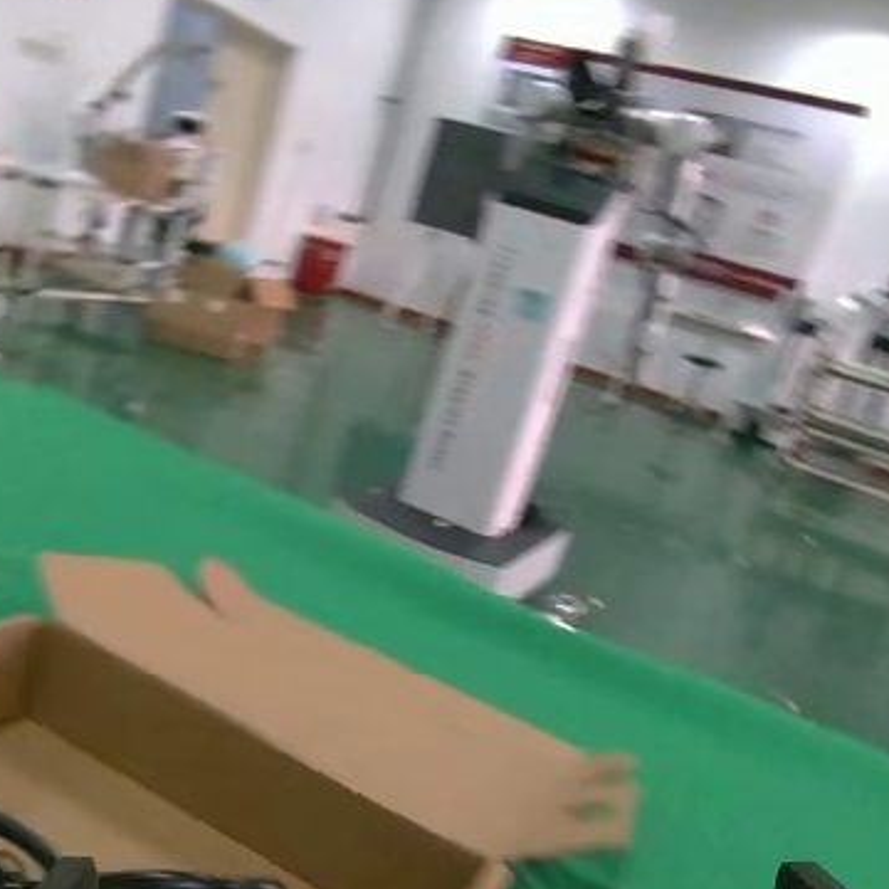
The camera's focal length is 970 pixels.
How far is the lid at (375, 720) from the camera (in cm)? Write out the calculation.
Real size ≈ 31.4 cm
Opposite edges: (42, 561), (627, 841)
Size in pixels = √((627 − 42)² + (841 − 561)²) = 649 px
Distance = focal length × real size / size in pixels = 970 × 31.4 / 649 = 46.9 cm
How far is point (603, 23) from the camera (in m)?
6.456
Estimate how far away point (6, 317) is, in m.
4.808
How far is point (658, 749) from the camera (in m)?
0.603
